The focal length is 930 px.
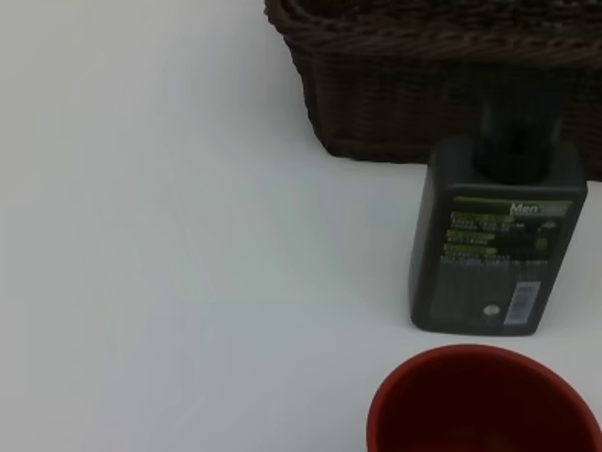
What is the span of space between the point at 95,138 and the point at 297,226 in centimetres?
13.4

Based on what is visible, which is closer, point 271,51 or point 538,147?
point 538,147

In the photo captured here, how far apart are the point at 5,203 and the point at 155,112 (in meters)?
0.109

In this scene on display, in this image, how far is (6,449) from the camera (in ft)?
1.317

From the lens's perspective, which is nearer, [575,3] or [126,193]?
[126,193]

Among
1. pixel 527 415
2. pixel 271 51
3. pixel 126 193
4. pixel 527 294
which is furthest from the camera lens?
pixel 271 51

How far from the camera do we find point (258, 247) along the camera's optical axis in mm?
489

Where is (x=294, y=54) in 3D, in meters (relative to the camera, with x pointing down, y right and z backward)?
(-0.088, -0.003, -0.482)

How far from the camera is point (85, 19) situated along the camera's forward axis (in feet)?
2.038

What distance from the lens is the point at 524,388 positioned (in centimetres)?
34.8

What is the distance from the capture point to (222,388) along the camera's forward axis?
1.402 feet

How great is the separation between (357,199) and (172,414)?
6.61 inches

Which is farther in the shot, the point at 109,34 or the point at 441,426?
the point at 109,34

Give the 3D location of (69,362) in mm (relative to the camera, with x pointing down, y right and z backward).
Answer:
(64, -109, -433)

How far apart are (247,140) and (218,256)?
0.093 metres

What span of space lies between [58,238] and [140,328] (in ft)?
0.249

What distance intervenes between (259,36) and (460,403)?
331mm

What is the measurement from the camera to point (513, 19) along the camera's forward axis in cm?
63.3

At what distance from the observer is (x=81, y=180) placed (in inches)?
20.36

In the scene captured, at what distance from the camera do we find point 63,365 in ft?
1.417

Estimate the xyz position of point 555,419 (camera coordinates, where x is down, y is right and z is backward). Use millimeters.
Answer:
(71, 93, -342)

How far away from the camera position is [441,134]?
1.678ft

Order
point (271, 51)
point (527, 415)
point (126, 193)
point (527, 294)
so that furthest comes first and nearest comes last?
point (271, 51) → point (126, 193) → point (527, 294) → point (527, 415)
